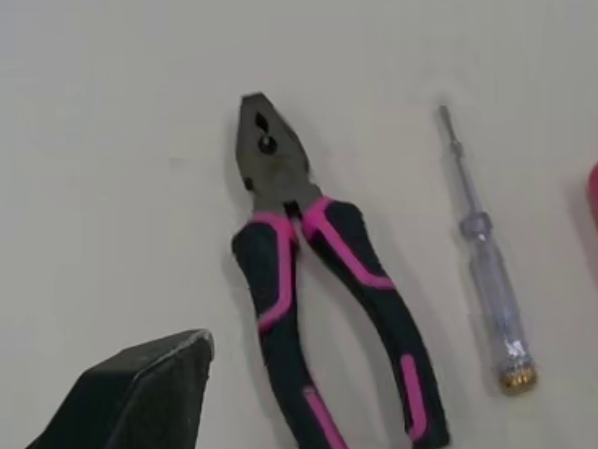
From where the camera stands, is point (142, 176) or the pliers at (277, 288) closer?
[1] the pliers at (277, 288)
[2] point (142, 176)
Answer: [1]
Given point (320, 126) and point (127, 365), return the one farther from the camera.
[1] point (320, 126)
[2] point (127, 365)
Answer: [1]
How far apart are the pliers at (277, 288) and point (444, 194) in real space, point to point?
[1] 8.3 inches
[2] 5.2 inches
[3] 13.1 inches
[4] 3.3 inches
Answer: [4]
Depth-wise, point (444, 194) or point (164, 394): which comes first?
[1] point (444, 194)
[2] point (164, 394)
Answer: [2]
Point (142, 176) is how far from point (514, 345)?
[1] 10.0 inches
[2] 6.3 inches
[3] 16.0 inches
[4] 4.0 inches
Answer: [2]
Which is farther out, point (514, 345) or point (385, 132)?
[1] point (514, 345)
[2] point (385, 132)
Answer: [2]
What's the distance between point (127, 365) and point (320, 126)?
[1] 77.8 inches
[2] 17.4 inches
[3] 8.2 inches
[4] 36.8 inches
Answer: [3]
